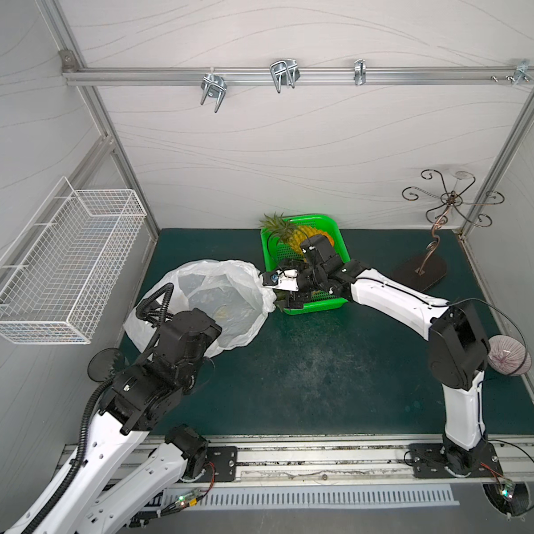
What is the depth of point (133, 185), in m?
1.068
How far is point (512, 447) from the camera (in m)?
0.689
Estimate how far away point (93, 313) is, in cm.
61.5
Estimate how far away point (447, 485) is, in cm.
73.0
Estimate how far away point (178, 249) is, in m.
1.186
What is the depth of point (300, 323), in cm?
98.7
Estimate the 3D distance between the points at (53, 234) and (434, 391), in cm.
98.9
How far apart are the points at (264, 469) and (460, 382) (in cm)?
49.2
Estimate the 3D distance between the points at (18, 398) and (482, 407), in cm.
90.1
